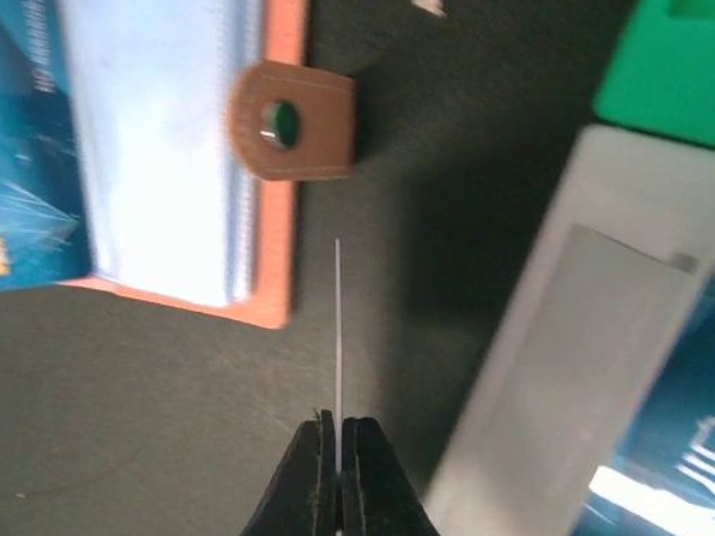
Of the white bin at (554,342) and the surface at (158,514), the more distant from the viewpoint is the surface at (158,514).
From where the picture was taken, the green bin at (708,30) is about 3.2 in away.
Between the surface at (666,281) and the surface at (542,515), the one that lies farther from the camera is the surface at (542,515).
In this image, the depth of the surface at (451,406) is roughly 5.5 in.
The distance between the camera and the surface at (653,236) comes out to 3.4 in.
